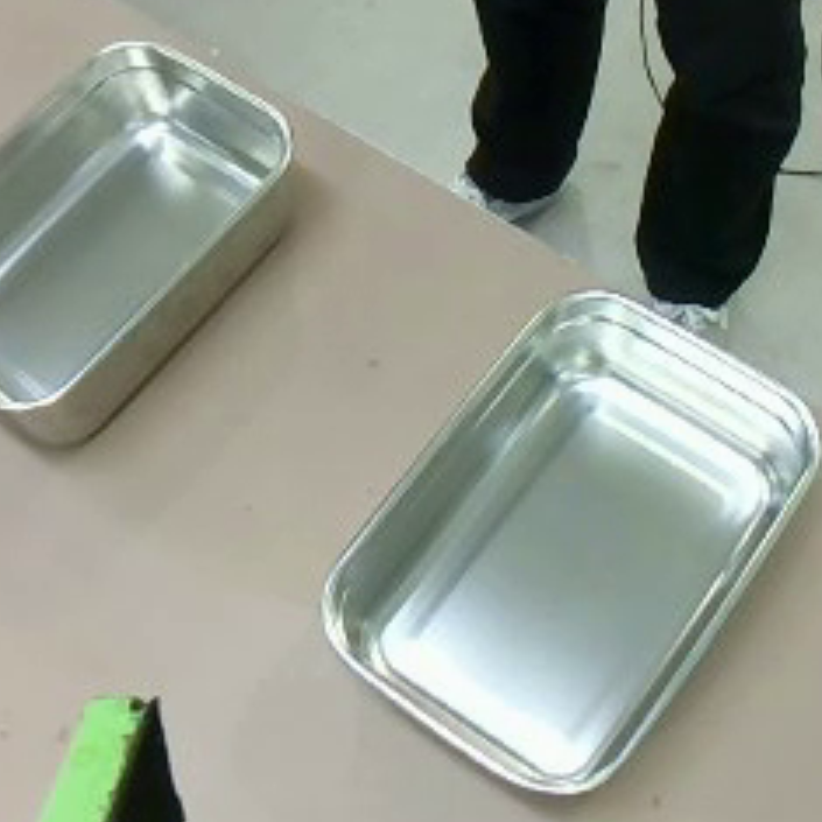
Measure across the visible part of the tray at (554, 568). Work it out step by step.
Actual size ≈ 13.1 cm
Edges: (439, 439), (715, 636)
Size in pixels = √((715 − 439)² + (636 − 439)²) = 339 px
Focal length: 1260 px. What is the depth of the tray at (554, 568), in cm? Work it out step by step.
Depth = focal length × actual size ÷ size in pixels = 1260 × 13.1 ÷ 339 = 48.7 cm
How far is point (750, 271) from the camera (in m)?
1.497
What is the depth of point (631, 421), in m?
0.541
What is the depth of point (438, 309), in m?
0.572
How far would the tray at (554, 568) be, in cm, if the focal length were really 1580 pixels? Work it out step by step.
Depth = focal length × actual size ÷ size in pixels = 1580 × 13.1 ÷ 339 = 61.1 cm
